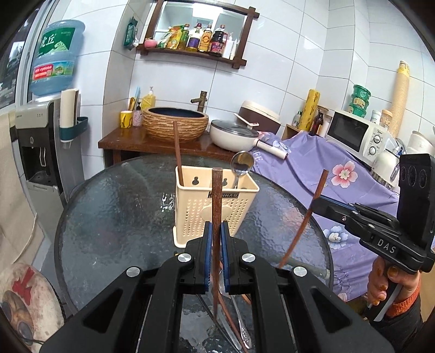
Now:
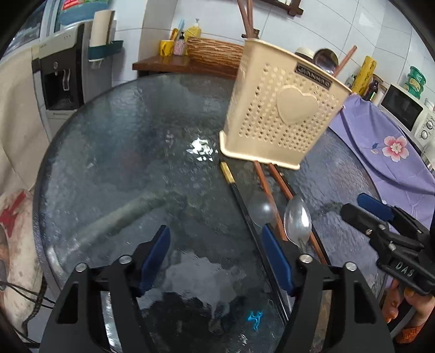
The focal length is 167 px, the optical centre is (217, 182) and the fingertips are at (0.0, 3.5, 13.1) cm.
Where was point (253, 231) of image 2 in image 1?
[203, 303]
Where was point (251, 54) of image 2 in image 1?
[178, 194]
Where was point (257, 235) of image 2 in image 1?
[206, 305]
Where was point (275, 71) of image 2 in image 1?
[195, 201]
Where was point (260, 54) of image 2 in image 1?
[183, 195]
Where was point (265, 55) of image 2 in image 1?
[186, 194]
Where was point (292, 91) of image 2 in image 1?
[210, 208]
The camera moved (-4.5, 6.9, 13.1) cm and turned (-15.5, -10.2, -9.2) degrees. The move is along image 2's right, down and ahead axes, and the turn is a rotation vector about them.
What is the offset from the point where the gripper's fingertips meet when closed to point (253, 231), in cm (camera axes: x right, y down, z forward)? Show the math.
In image 1: (203, 303)
Lens distortion: too large to triangulate
Estimated depth: about 15.9 cm
Right of the camera: about 3.6 cm
Down from the camera: about 4.9 cm
Offset = (right, down, depth) - fingertips = (3.6, 4.9, 15.9) - (0.0, 3.5, 13.1) = (3.6, 1.4, 2.8) cm
Between the fingers? no
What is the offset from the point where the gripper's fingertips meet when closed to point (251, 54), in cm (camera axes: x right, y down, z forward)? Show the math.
In image 1: (178, 194)
Lens distortion: too large to triangulate
Estimated depth: about 12.6 cm
Right of the camera: about 3.4 cm
Down from the camera: about -12.6 cm
Offset = (right, down, depth) - fingertips = (3.4, -12.6, 12.6) - (0.0, 3.5, 13.1) = (3.4, -16.1, -0.5) cm
Between the fingers? no
